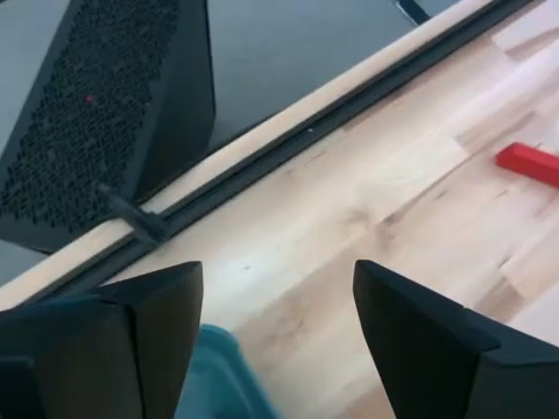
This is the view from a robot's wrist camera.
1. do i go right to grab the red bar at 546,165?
yes
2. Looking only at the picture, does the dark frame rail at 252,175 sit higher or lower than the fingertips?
The dark frame rail at 252,175 is higher in the picture.
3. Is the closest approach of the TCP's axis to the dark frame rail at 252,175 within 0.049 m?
yes
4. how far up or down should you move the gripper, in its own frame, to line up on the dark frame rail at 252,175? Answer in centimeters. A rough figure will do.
Shift 3 cm down.
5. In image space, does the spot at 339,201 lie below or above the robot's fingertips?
In the picture, the spot at 339,201 is above the robot's fingertips.
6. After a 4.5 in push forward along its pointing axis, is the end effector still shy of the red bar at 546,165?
yes
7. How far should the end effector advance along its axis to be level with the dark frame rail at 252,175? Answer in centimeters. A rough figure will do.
23 cm along the approach axis.
